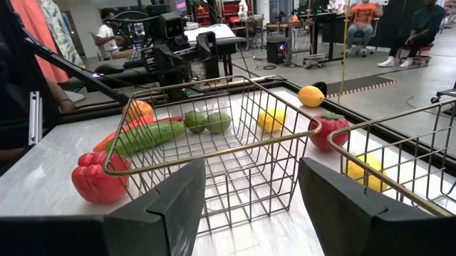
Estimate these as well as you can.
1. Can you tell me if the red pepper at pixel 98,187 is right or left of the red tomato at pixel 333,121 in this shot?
Left
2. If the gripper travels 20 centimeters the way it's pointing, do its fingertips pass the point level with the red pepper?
Yes
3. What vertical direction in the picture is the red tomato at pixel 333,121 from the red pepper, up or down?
Up
